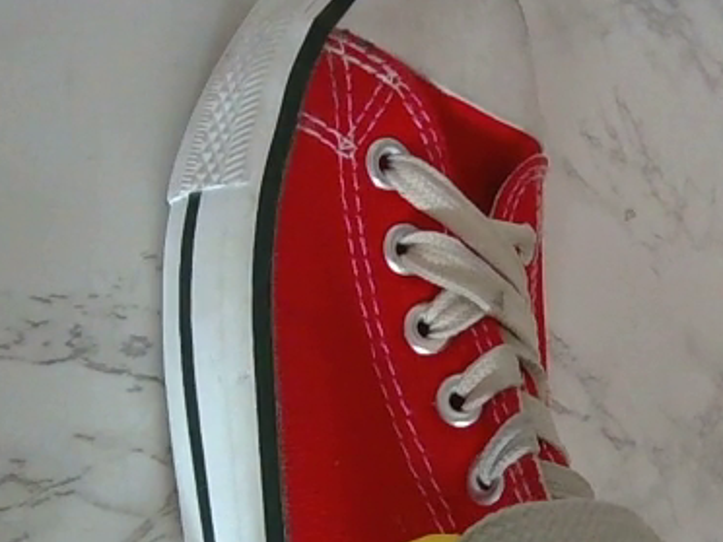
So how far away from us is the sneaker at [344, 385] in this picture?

0.13 meters

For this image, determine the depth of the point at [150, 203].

0.15 meters

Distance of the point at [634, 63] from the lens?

0.39 meters

